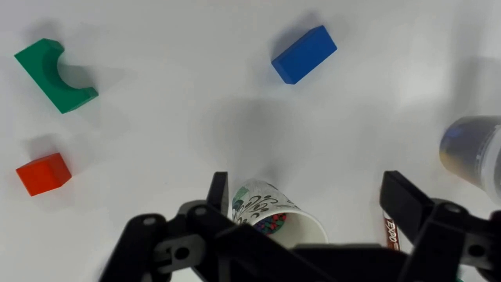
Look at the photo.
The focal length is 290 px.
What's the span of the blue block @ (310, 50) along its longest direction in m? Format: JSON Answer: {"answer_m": 0.062}
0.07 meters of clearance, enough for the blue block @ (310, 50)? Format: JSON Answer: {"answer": true}
